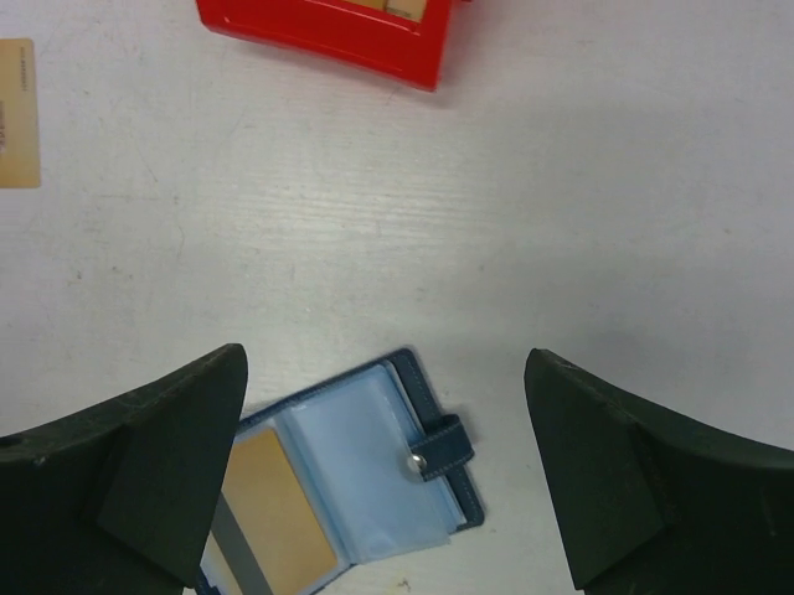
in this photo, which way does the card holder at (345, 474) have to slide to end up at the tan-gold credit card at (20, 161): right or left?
left
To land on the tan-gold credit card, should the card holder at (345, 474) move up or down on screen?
up
